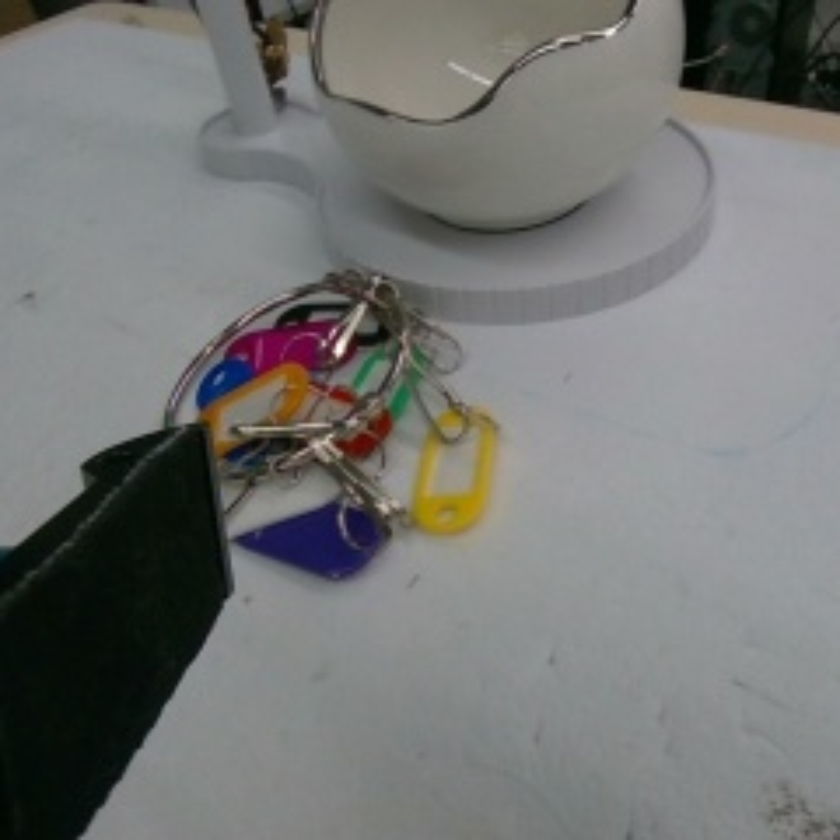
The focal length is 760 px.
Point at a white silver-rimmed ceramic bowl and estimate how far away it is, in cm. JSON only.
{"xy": [495, 99], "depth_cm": 22.8}
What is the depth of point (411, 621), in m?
0.194
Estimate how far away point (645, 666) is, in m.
0.181
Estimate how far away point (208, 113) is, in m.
0.426
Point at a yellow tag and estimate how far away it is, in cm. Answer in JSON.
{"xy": [446, 512], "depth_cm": 21.7}
